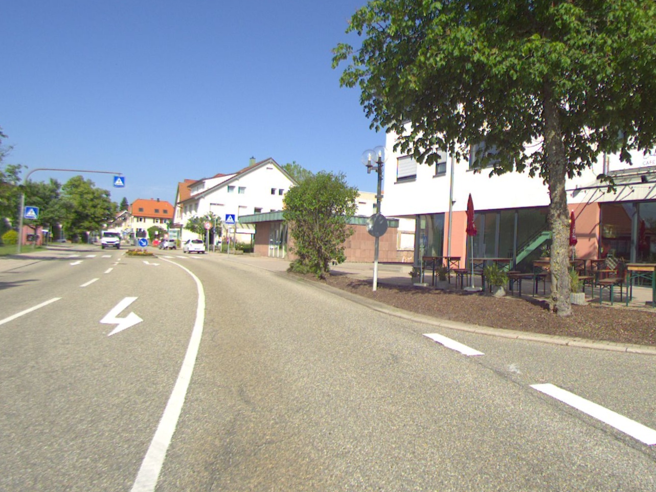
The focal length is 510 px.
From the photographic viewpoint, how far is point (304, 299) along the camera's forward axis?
12318 millimetres

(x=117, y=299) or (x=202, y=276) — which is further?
(x=202, y=276)

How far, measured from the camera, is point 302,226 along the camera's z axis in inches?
789

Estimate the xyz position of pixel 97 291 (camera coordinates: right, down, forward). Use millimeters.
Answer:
(-5694, 1099, 13391)

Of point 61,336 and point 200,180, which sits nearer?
point 61,336

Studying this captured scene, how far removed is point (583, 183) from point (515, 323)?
9277 millimetres

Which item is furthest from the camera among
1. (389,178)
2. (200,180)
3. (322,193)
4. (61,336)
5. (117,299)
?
(200,180)

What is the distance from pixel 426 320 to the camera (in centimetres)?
915

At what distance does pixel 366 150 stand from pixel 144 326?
740cm

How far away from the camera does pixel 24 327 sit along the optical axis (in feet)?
26.9

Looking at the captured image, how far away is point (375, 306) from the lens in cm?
1090

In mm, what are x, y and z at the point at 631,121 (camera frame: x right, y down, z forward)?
(6643, -2621, 10477)

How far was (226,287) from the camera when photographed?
1518cm

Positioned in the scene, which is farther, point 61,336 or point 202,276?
point 202,276

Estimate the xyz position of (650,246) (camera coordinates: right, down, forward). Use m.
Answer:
(10.39, 0.01, 15.39)

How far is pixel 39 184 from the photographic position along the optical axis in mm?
47680

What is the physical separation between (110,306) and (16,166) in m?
21.0

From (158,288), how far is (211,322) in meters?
6.22

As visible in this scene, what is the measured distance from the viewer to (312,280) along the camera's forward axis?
58.4ft

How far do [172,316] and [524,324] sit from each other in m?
6.14

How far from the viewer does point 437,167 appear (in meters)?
22.7

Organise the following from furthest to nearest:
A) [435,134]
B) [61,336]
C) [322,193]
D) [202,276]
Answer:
[202,276] > [322,193] > [435,134] > [61,336]

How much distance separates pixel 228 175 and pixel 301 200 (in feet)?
178
